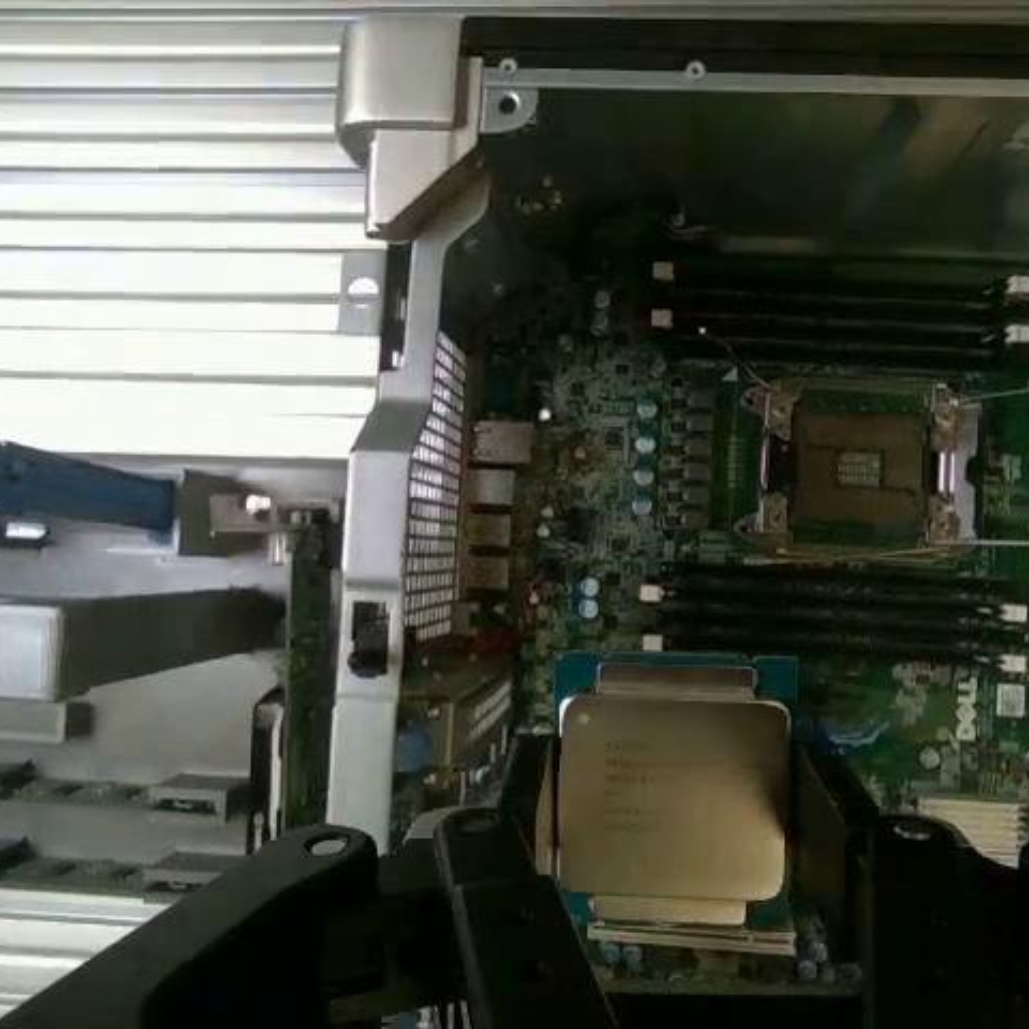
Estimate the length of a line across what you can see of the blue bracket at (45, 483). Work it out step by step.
Actual span ≈ 2.2 cm
Opposite edges: (42, 514), (50, 453)
Span in the image = √((50 − 42)² + (514 − 453)²) = 62 px
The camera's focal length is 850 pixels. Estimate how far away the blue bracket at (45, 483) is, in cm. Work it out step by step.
Depth = focal length × actual span / span in the image = 850 × 2.2 / 62 = 30.2 cm
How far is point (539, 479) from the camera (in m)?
0.37
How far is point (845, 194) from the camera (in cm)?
30.8
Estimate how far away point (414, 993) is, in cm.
9.7
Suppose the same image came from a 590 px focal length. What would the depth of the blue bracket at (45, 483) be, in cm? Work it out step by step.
Depth = focal length × actual span / span in the image = 590 × 2.2 / 62 = 20.9 cm
